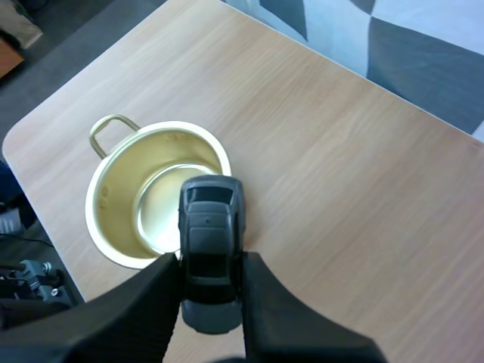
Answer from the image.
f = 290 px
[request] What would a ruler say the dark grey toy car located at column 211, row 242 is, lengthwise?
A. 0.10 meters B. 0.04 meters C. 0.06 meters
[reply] C. 0.06 meters
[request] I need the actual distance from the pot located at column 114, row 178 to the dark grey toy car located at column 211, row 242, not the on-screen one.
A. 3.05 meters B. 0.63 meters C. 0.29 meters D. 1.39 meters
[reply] C. 0.29 meters
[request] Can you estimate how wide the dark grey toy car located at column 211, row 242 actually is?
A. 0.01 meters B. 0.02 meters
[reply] B. 0.02 meters
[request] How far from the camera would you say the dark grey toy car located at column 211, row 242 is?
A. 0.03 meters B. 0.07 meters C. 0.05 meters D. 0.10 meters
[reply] D. 0.10 meters
